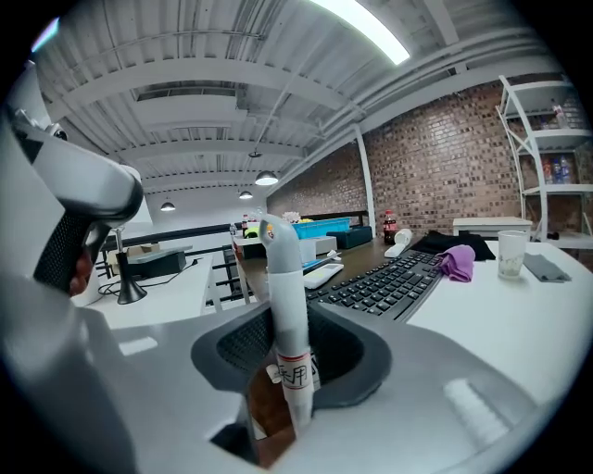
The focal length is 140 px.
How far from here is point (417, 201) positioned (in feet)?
5.083

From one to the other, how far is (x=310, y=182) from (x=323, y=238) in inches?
129.81

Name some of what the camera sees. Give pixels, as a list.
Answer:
- grey-white handle (283, 306)

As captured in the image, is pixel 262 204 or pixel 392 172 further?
pixel 262 204

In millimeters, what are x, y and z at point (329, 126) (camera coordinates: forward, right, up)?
(2243, 693, 2048)

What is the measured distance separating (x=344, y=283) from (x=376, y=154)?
8.436ft

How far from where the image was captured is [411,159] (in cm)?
148.9

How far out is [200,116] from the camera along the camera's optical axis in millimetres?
1447

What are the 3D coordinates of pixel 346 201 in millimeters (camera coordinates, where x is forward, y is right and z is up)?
(2715, 1083, 653)

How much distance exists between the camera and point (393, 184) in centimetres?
181.8

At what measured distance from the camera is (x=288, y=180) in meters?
4.560

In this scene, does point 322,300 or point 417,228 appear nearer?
point 322,300

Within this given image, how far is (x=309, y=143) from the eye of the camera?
331.1cm

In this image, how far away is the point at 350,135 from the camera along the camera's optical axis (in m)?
2.245

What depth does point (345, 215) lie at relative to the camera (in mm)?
2077

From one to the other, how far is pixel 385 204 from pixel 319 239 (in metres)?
1.993

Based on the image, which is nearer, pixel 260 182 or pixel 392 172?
pixel 392 172

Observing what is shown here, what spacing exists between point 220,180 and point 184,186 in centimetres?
143.4
